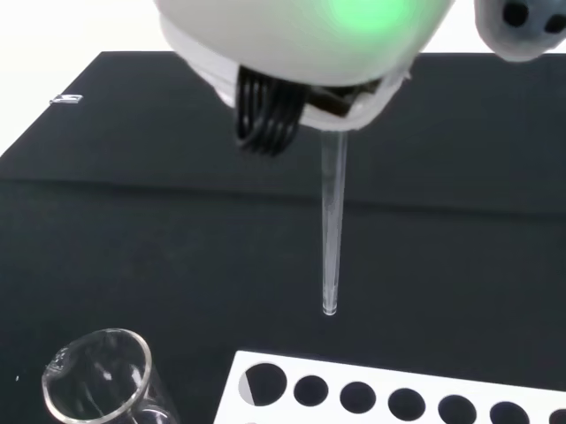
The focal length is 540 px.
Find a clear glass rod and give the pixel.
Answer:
[332,231]

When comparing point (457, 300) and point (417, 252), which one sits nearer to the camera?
point (457, 300)

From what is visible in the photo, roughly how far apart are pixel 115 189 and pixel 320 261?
0.895 feet

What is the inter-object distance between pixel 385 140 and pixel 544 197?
0.192 metres

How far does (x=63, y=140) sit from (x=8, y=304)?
0.280 m

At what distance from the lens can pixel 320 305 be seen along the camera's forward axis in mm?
490

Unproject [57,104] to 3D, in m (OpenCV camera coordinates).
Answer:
(-0.336, -0.160, 0.805)

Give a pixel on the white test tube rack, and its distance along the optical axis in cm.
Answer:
(381, 389), 33.3 cm

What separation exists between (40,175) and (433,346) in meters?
0.508

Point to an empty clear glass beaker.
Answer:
(104,375)

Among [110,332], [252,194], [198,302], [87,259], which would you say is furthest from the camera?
[252,194]

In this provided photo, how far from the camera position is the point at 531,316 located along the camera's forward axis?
0.462m

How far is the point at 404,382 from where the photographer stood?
334mm

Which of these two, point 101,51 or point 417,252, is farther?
point 101,51

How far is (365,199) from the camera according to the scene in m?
0.590

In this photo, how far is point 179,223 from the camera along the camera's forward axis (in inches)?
23.15

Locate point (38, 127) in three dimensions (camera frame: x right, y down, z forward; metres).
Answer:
(-0.345, -0.119, 0.762)

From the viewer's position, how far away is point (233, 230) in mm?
571

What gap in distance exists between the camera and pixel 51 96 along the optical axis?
32.53 inches

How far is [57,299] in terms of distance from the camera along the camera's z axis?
52.3cm
